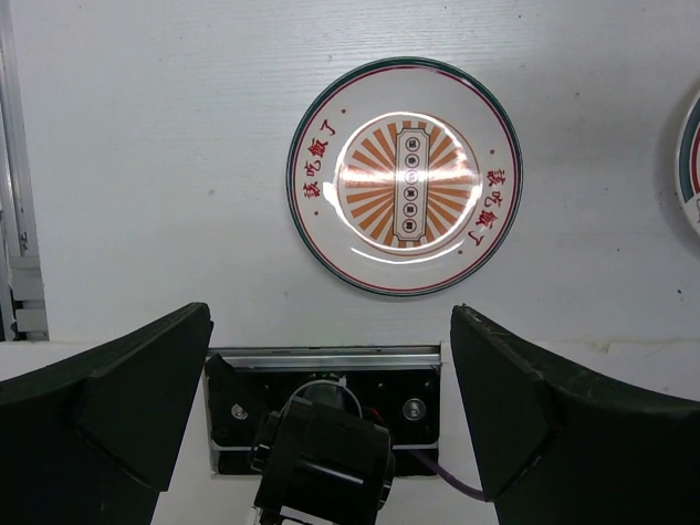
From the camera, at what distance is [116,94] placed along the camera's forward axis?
1.160 ft

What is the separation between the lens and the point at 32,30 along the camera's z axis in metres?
0.348

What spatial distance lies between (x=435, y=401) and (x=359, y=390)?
0.066 meters

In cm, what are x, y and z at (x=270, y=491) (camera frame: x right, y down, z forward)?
(-4.3, 12.3, 23.0)

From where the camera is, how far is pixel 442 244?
35.1 cm

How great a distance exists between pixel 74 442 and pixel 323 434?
0.627 ft

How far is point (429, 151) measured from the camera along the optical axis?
0.345 meters

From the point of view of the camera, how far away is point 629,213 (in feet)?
1.177

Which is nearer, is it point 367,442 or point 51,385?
point 51,385

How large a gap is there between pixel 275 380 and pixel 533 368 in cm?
31.3

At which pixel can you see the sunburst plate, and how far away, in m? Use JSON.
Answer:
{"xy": [404, 176], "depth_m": 0.347}

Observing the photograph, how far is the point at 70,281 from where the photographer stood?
0.373 metres

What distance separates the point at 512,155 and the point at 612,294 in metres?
0.149

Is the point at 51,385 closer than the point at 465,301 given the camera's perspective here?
Yes

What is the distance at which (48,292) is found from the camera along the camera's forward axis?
37.4cm

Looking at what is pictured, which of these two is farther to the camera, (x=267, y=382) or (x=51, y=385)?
(x=267, y=382)

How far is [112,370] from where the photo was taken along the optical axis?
8.8 centimetres

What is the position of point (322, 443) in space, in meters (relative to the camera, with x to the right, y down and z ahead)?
(-0.016, 0.104, 0.248)
